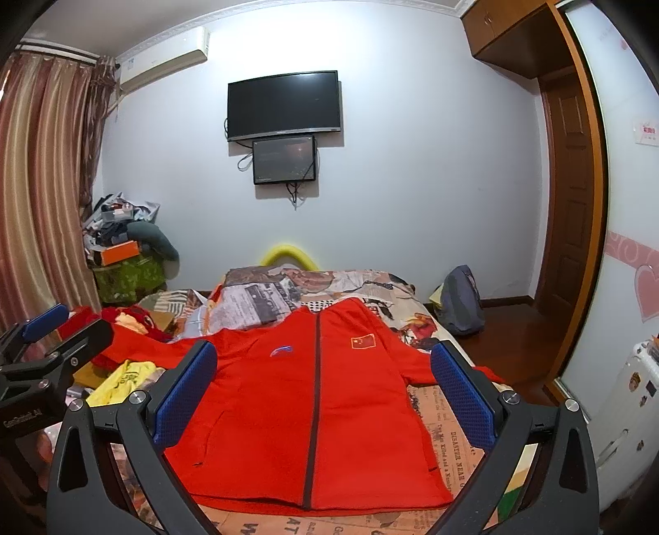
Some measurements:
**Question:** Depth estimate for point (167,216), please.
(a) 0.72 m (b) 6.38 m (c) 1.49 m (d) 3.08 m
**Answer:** (c)

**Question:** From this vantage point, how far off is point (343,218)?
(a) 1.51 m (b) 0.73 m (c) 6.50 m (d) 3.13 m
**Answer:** (a)

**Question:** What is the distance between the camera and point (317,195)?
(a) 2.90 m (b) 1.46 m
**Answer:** (b)

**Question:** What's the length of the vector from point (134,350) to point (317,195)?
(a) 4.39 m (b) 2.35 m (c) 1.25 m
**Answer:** (c)

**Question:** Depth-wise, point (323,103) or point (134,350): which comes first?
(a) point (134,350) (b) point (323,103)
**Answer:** (a)

